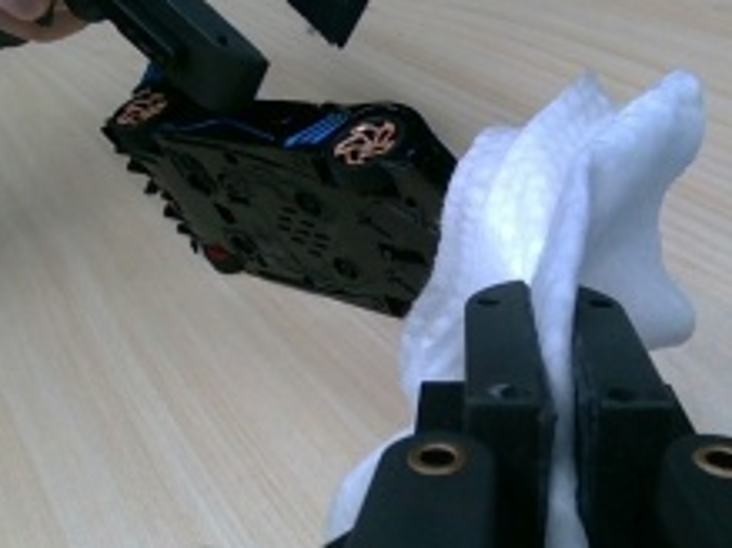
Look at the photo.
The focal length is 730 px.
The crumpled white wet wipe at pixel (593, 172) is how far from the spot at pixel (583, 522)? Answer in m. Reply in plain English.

The distance is about 0.061 m.

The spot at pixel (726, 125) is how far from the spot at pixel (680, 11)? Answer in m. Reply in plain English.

The distance is about 0.089 m.

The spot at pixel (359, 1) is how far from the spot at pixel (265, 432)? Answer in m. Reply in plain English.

The distance is about 0.133 m.

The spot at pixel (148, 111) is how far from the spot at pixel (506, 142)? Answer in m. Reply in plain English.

The distance is about 0.137 m.

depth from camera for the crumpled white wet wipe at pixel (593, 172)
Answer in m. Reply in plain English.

Estimated at 0.117 m.

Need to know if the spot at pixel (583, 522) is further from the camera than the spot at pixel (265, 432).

No

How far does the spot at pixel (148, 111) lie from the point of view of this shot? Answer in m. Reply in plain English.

Depth: 0.237 m.

